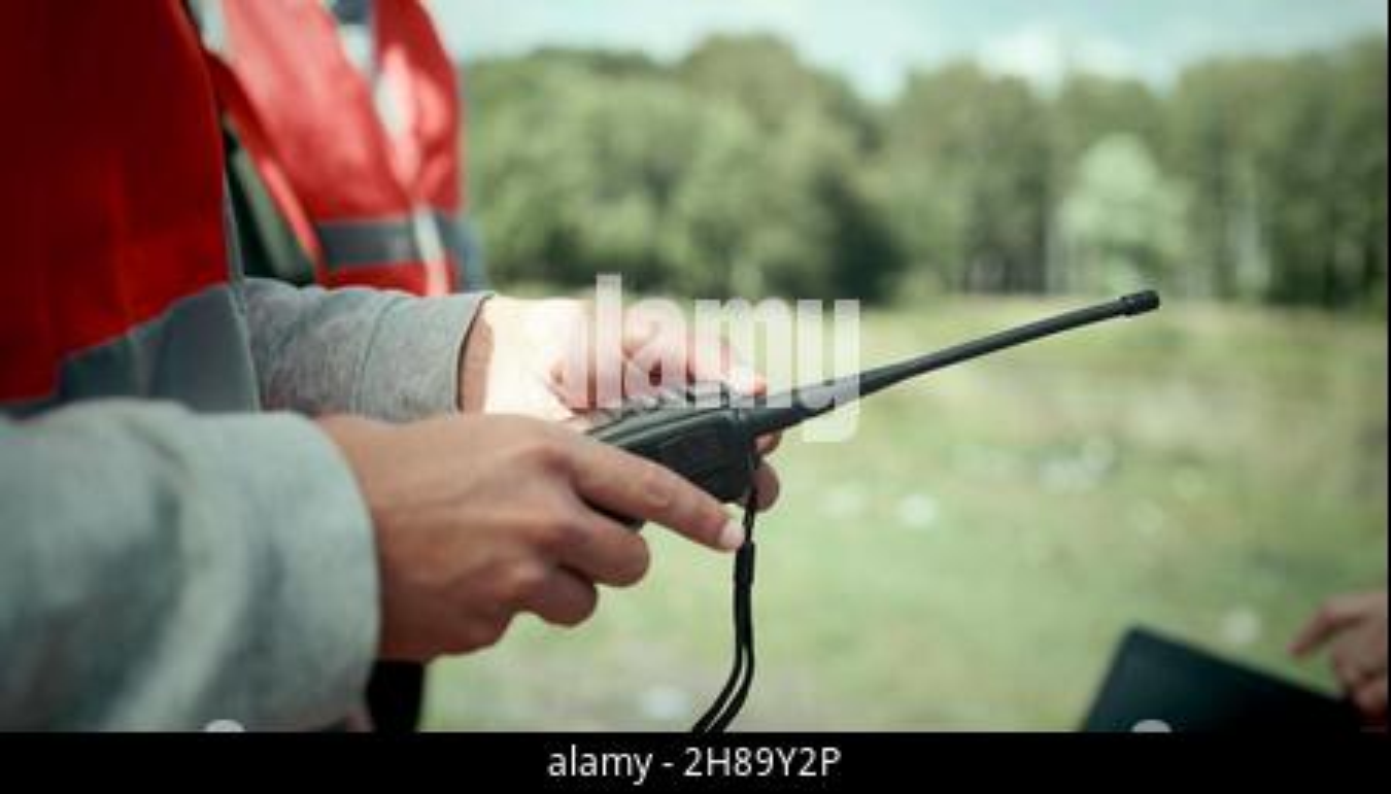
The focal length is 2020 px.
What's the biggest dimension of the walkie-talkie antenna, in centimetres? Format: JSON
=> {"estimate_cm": 16}
